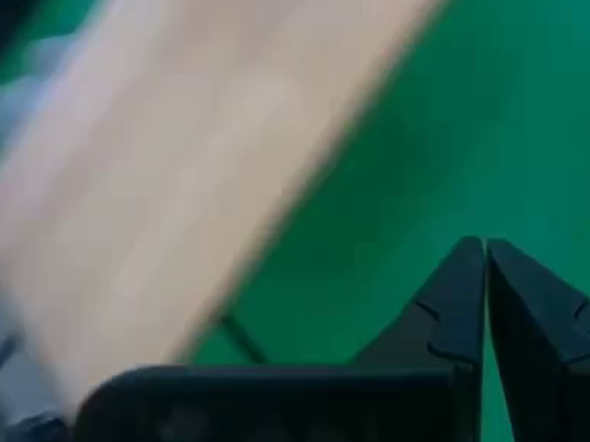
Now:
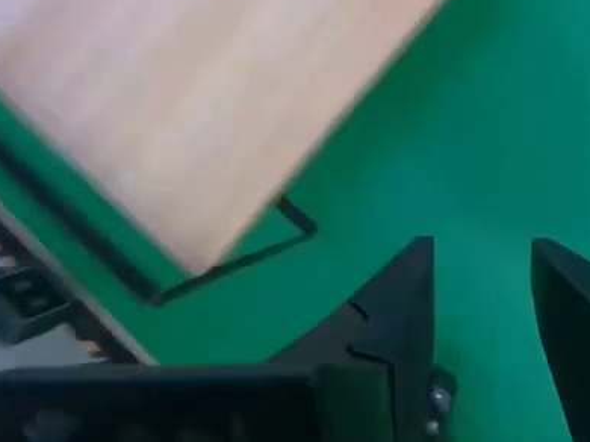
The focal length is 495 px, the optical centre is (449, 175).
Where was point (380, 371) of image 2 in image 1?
on the gripper
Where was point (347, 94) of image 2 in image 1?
[220, 287]
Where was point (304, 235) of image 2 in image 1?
hidden
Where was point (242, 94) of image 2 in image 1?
[148, 286]
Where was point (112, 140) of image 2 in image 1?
[61, 324]
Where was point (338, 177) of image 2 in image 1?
[306, 335]
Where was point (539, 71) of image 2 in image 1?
[484, 228]
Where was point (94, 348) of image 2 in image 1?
out of view
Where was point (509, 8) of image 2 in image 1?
[453, 168]
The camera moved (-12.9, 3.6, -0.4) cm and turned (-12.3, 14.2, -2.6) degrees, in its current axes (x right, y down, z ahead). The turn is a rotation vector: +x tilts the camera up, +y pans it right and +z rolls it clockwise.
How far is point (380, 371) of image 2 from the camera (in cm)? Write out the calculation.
Match in image 1: it moves with the camera, so can't triangulate
Estimated depth ≈ 5.4 cm
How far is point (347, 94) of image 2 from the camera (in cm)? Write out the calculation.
Match in image 1: (220, 287)
Lens distortion: small
With the camera's turn undone = (220, 287) rotated by (12.3, -14.2, 2.6) degrees = (53, 173)
Disparity in x = 53 - 347 = -294 px
Pixels from centre = 53 - 449 = -396 px
Depth = (focal length * move right - pixels from centre * move ahead) / disparity = (495 * (-12.9) - (-396) * (-0.4)) / (-294) = (-6385.5 - 158.4) / (-294) = -6543.9 / (-294) = 22.3 cm
